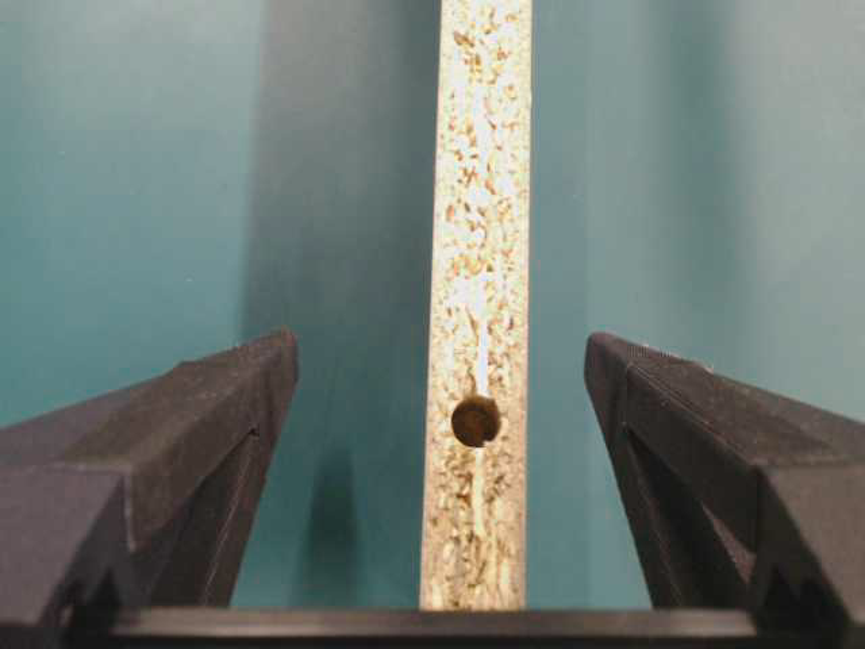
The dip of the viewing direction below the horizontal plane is 80 degrees.
